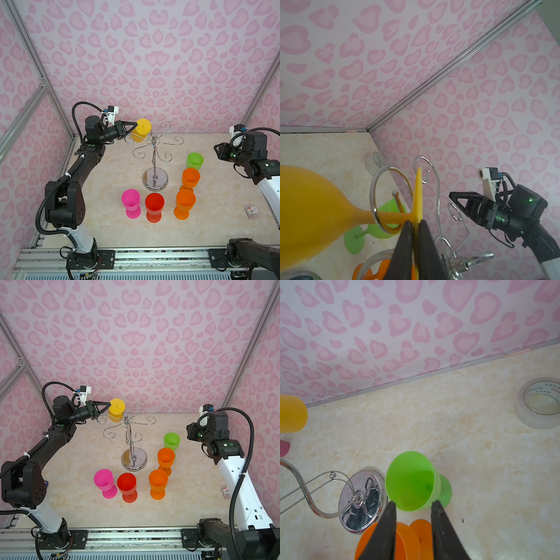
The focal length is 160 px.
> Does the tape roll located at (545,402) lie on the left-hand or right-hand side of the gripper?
Right.
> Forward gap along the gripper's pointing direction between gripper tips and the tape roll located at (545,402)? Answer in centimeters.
27.9 centimeters.
